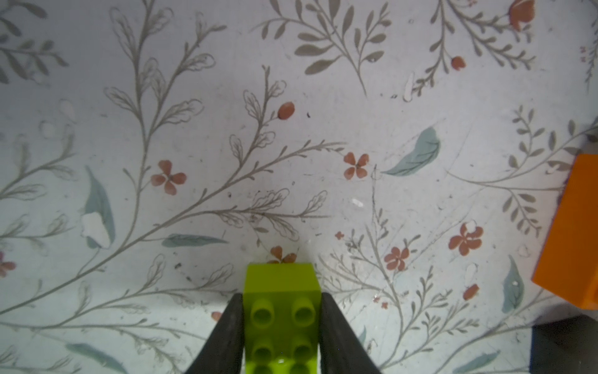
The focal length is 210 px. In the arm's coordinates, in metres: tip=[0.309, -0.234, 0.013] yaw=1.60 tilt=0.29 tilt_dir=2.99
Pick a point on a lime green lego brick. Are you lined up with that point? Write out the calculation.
Lime green lego brick: pixel (281, 279)
Going straight down, the gripper lands at: (284, 303)
Error right in the picture ≈ -0.003 m
Error up in the picture ≈ 0.014 m
Picture right, in the arm's axes = (cos(yaw), sin(yaw)) = (cos(1.60), sin(1.60)) = (-0.029, 1.000)
Picture up, in the arm's axes = (-sin(yaw), cos(yaw)) = (-1.000, -0.029)
Move = error right × picture right + error up × picture up = -0.003 × (-0.029, 1.000) + 0.014 × (-1.000, -0.029) = (-0.014, -0.003) m
Target = tip + move = (0.309, -0.234) + (-0.014, -0.003) = (0.295, -0.237) m
Distance to move = √((-0.014)² + (-0.003)²) = 0.014 m
Lined up (within 0.02 m)? 0.014 < 0.02, so yes
